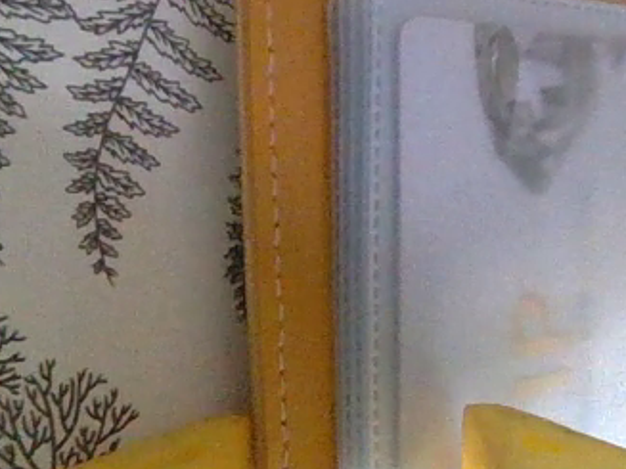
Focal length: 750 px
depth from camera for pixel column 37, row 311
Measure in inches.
~3.4 in

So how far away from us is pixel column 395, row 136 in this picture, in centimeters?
~8.9 cm

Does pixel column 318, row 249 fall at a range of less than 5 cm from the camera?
no

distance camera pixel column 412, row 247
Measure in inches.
~3.6 in

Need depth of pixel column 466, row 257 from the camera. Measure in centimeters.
~9.5 cm

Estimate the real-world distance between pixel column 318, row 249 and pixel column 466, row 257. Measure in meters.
~0.020 m

